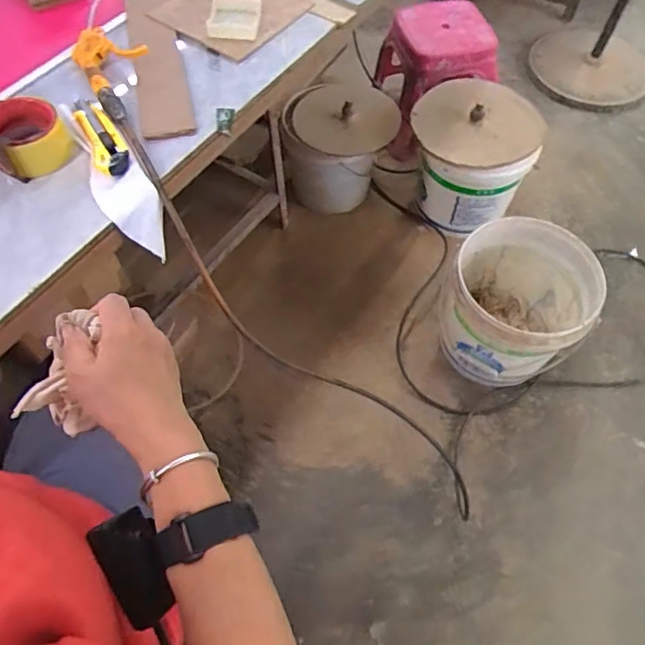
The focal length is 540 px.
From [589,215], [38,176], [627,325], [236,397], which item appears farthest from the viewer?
[589,215]

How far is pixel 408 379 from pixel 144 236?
2.773ft

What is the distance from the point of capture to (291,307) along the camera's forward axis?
57.42 inches

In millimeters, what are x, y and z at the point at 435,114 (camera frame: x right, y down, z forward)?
(285, -525, 1363)

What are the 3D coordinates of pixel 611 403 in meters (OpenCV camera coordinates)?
(0.696, 0.196, 1.303)

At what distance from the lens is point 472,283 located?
53.72 inches

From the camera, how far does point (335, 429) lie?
1.257 meters

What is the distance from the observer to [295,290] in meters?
1.487

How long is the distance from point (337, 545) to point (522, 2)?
216.8 centimetres

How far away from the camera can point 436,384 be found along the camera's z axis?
51.61 inches

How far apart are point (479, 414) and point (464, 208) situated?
54.6cm

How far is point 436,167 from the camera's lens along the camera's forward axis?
1340 mm

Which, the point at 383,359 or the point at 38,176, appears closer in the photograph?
the point at 38,176

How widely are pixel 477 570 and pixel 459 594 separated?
61mm

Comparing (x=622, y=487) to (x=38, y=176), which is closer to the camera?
(x=38, y=176)

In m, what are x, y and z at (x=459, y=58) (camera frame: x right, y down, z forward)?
(0.374, -0.721, 1.479)

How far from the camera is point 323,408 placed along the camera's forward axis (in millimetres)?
1278

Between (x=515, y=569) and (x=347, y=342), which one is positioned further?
(x=347, y=342)

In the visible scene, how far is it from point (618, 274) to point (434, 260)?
1.683ft

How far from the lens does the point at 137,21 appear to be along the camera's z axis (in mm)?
814

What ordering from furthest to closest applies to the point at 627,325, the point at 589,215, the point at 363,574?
the point at 589,215, the point at 627,325, the point at 363,574

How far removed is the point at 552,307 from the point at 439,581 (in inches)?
27.02

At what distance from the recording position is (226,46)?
78.9 centimetres
